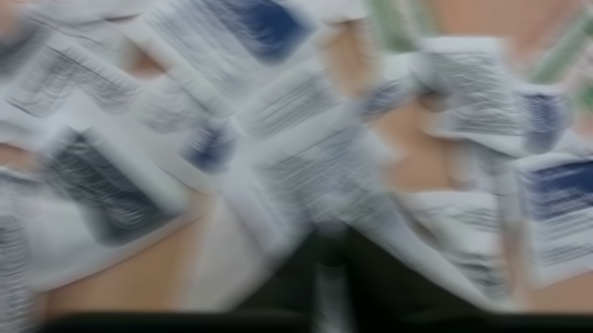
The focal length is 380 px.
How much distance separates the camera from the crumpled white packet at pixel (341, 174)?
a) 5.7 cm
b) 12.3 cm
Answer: b) 12.3 cm
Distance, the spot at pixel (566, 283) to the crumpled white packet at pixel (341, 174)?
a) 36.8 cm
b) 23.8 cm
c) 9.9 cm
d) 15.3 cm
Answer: c) 9.9 cm
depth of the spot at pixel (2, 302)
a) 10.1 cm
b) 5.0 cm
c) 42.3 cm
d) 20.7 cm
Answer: a) 10.1 cm
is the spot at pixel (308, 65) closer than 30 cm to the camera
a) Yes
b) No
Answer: a) Yes
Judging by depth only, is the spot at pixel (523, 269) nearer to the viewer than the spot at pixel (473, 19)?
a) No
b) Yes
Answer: b) Yes
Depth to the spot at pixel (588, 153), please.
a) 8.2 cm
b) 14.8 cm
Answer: b) 14.8 cm
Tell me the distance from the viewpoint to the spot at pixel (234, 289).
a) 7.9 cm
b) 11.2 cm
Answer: b) 11.2 cm
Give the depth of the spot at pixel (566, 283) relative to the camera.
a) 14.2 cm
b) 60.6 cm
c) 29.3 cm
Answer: a) 14.2 cm
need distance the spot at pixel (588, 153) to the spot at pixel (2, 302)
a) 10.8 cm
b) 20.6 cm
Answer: b) 20.6 cm
